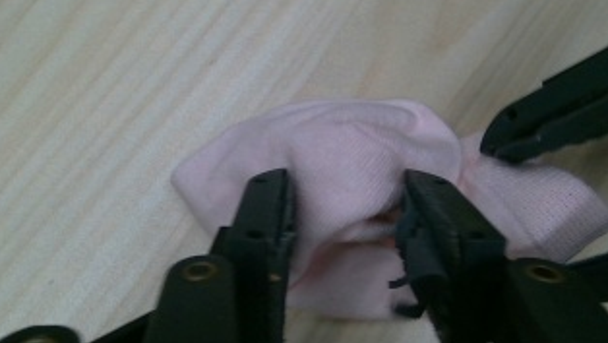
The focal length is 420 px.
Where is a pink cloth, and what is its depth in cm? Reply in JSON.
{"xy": [345, 144], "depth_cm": 8.9}
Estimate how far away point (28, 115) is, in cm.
13.3
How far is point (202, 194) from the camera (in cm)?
11.2
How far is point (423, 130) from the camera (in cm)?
10.9
